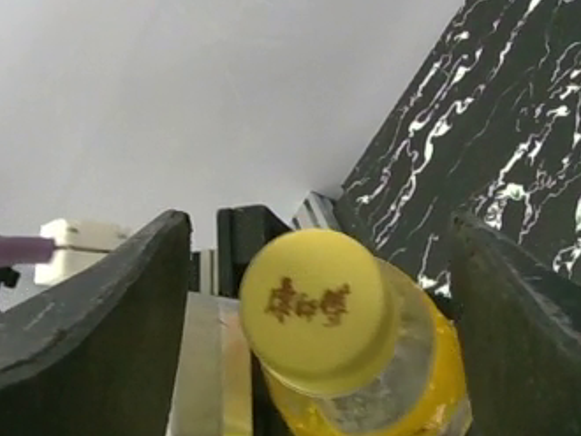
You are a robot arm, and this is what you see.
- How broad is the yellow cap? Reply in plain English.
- Looks like 29 millimetres.
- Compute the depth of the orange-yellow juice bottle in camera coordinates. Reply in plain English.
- Its depth is about 131 millimetres.
